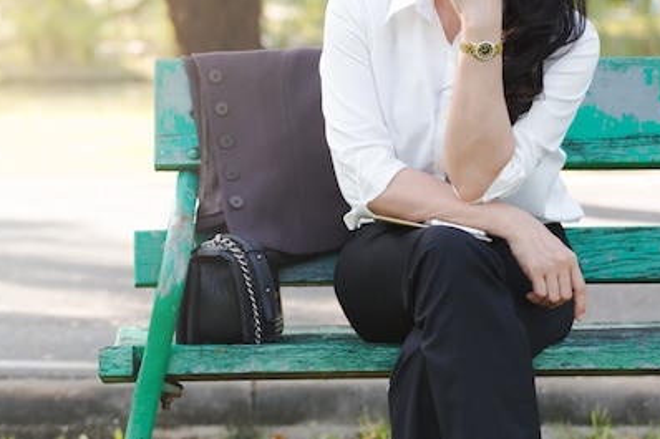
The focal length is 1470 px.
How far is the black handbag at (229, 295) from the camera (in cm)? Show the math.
Edge pixels: (229, 233), (229, 344)
Physical size ≈ 25.5 cm
Size in pixels = 344 − 233 = 111 px
Distance from the camera = focal length × physical size / size in pixels = 1470 × 25.5 / 111 = 337.7 cm
